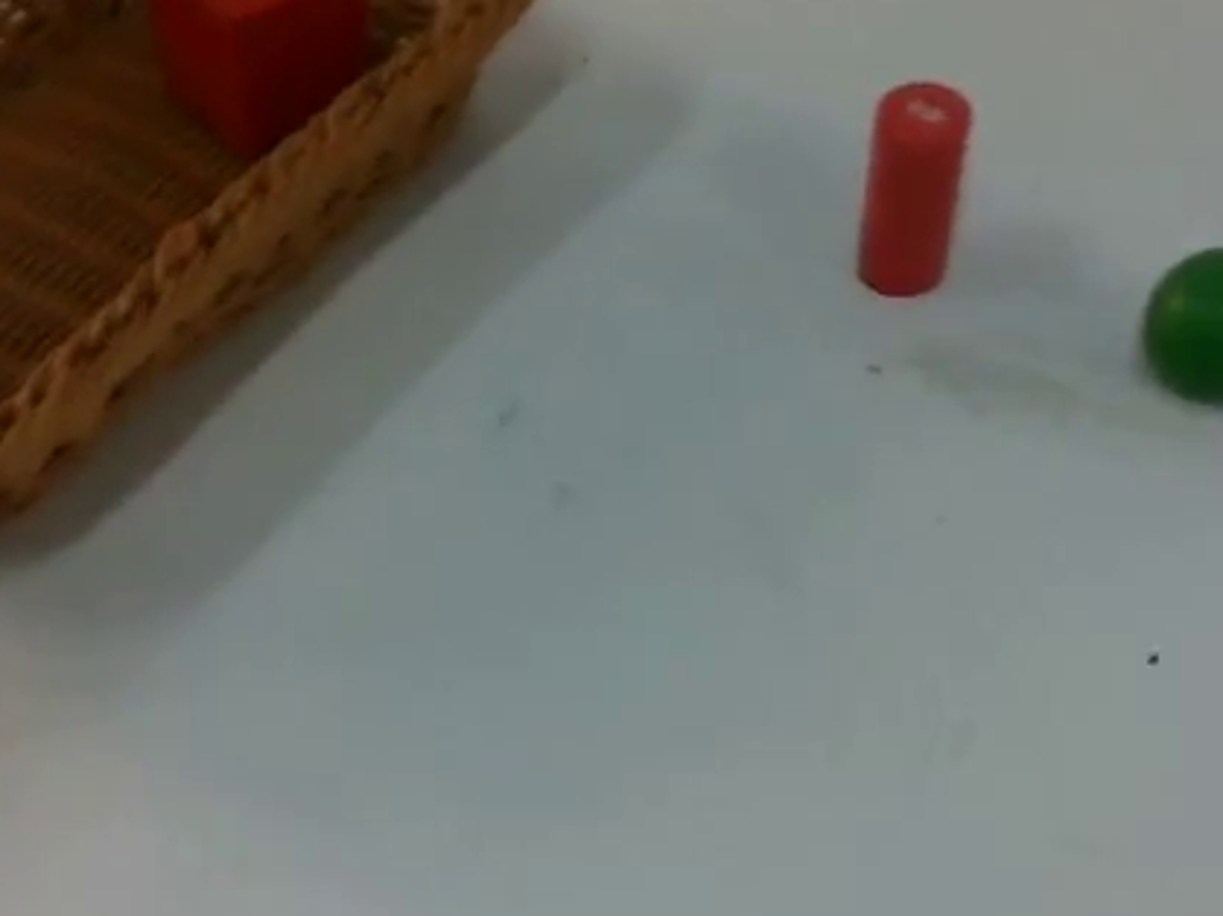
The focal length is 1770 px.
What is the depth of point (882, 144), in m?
0.527
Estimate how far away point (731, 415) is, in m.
0.537
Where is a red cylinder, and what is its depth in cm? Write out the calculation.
Position in the image: (923, 121)
Opposite edges: (895, 297), (929, 86)
Span in pixels = √((929 − 895)² + (297 − 86)²) = 214 px
Physical span ≈ 6.5 cm
Distance = focal length × physical span ÷ span in pixels = 1770 × 6.5 ÷ 214 = 53.8 cm
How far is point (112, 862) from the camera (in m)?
0.446
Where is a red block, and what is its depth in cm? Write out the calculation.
Position in the image: (255, 13)
Opposite edges: (159, 45), (366, 45)
Span in pixels = 366 − 159 = 207 px
Physical span ≈ 6.6 cm
Distance = focal length × physical span ÷ span in pixels = 1770 × 6.6 ÷ 207 = 56.4 cm
